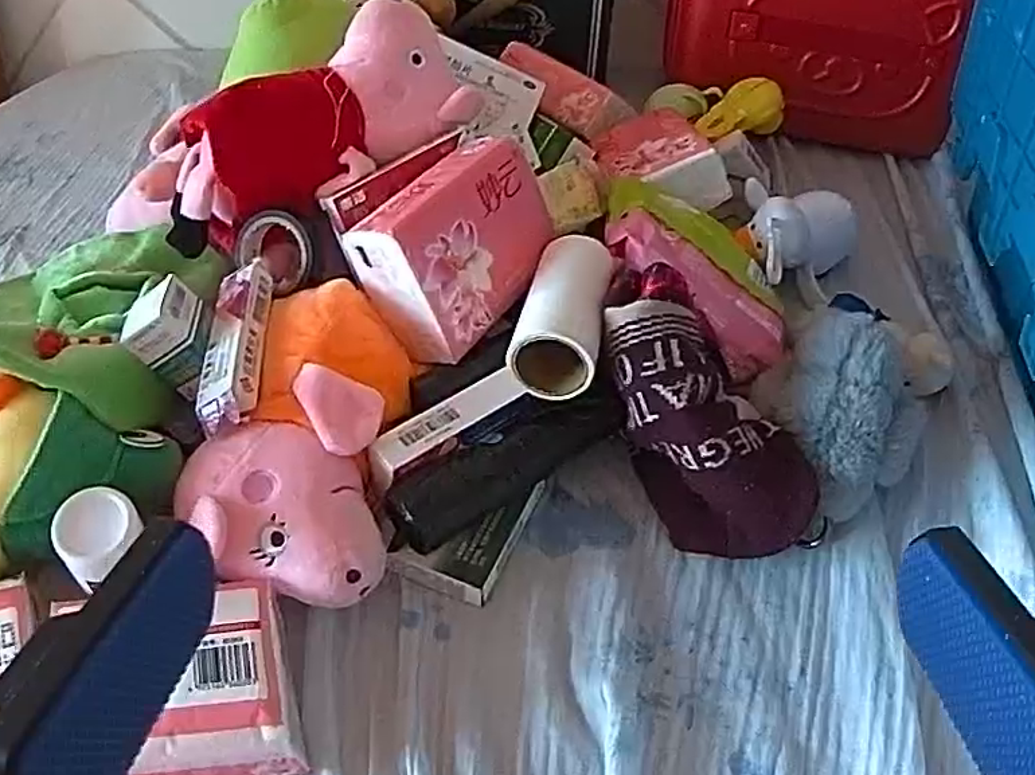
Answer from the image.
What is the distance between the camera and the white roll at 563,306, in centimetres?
44.3 centimetres
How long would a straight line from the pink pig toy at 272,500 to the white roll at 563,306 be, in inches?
7.2 inches
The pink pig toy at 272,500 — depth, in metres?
0.376 metres
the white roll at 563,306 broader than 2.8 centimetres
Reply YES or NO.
YES
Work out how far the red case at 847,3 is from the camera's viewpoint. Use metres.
0.683 metres
